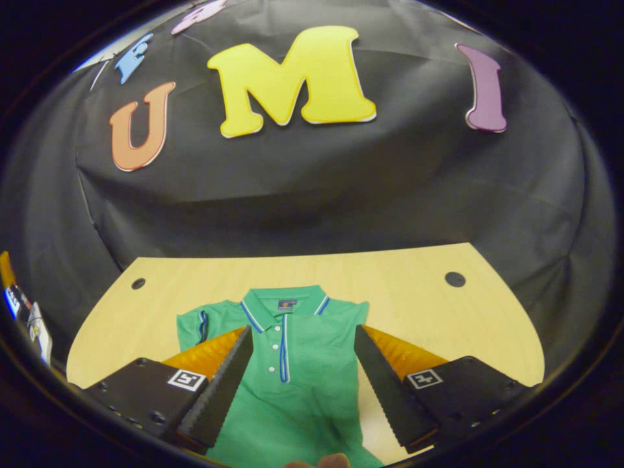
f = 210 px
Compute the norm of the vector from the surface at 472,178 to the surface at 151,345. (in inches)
33.3 inches

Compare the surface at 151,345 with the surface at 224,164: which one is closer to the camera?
the surface at 151,345

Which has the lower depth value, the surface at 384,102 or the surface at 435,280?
the surface at 384,102

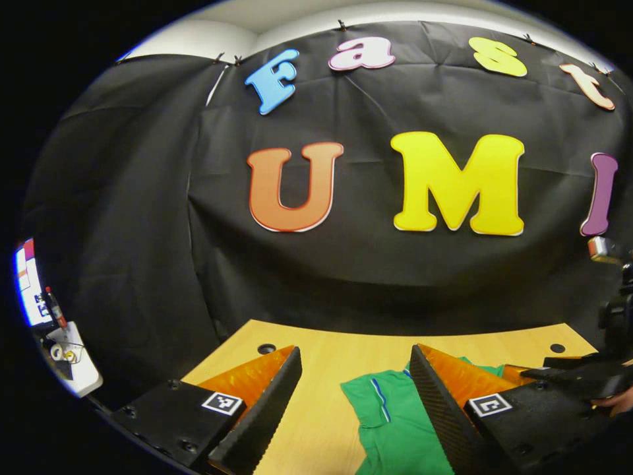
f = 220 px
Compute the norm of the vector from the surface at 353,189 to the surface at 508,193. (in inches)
17.6 inches

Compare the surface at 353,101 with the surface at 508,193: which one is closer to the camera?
the surface at 508,193

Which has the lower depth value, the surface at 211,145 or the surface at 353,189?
the surface at 353,189

